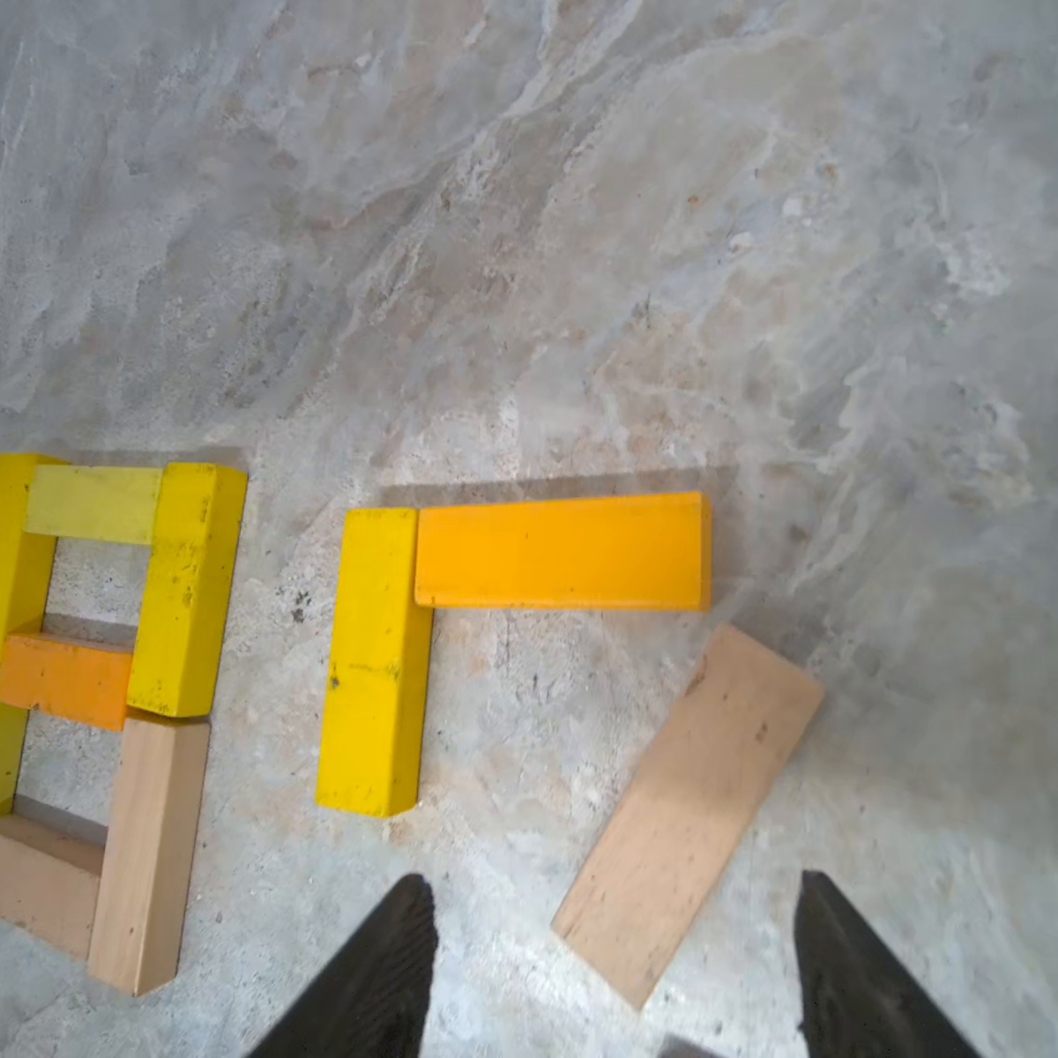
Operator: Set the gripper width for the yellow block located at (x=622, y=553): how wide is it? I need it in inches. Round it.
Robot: 1
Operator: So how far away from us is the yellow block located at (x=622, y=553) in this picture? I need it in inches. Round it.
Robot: 7
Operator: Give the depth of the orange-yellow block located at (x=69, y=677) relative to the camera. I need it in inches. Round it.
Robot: 10
